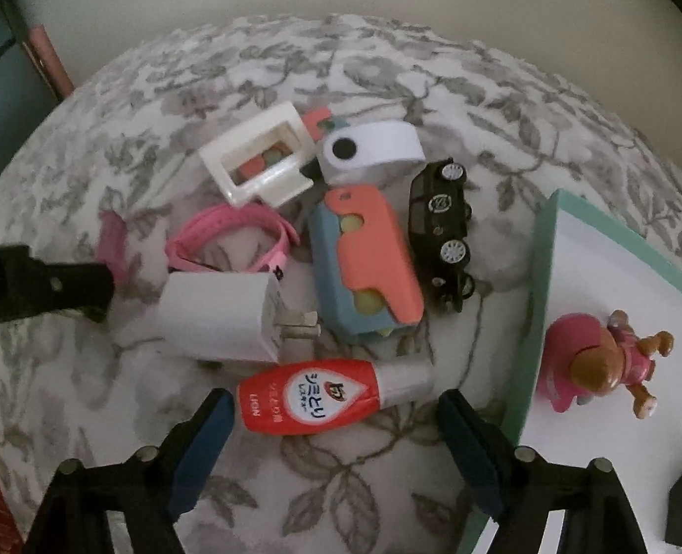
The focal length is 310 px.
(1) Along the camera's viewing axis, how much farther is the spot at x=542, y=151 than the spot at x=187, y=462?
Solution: 111 mm.
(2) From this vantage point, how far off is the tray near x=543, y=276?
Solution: 114 mm.
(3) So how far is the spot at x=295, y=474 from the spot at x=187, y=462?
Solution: 56 mm.
